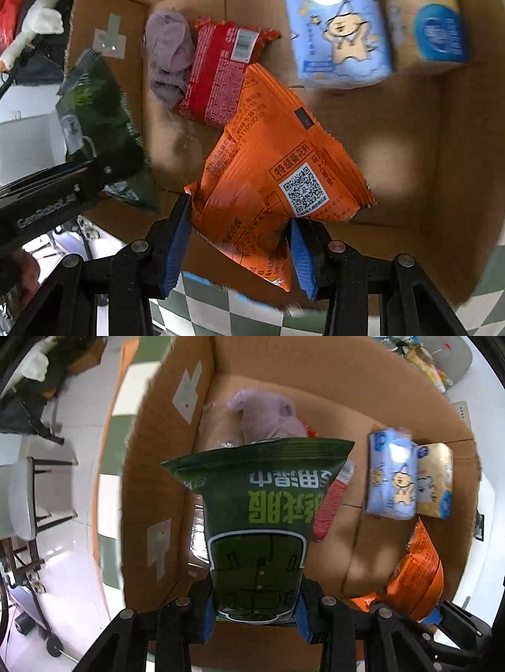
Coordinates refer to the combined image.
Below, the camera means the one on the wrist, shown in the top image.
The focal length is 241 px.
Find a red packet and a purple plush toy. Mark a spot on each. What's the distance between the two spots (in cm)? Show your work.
Red packet: pixel (218, 72), depth ≈ 20.2 cm
Purple plush toy: pixel (170, 57), depth ≈ 19.8 cm
Offset in the image plane ≈ 4.6 cm
Depth offset = 20.2 - 19.8 = 0.4 cm
Distance = sqrt(offset in the image plane^2 + depth offset^2) = sqrt(4.6^2 + 0.4^2) = 4.6 cm
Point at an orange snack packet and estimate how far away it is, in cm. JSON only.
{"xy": [269, 178], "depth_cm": 8.8}
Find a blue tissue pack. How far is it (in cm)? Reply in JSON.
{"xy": [337, 30], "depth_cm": 15.4}
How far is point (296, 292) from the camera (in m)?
0.108
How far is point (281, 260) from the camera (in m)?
0.097
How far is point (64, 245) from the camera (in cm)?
208.3
